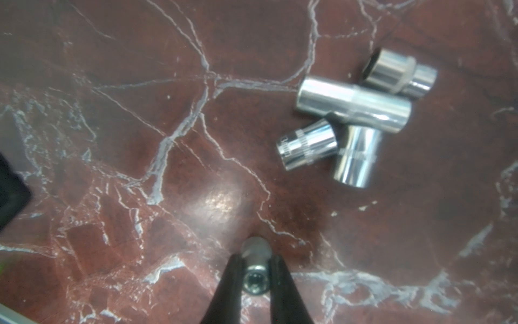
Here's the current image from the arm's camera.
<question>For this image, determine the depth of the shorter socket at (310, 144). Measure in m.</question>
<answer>around 0.083 meters</answer>
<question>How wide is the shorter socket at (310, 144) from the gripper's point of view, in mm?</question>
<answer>around 15 millimeters</answer>
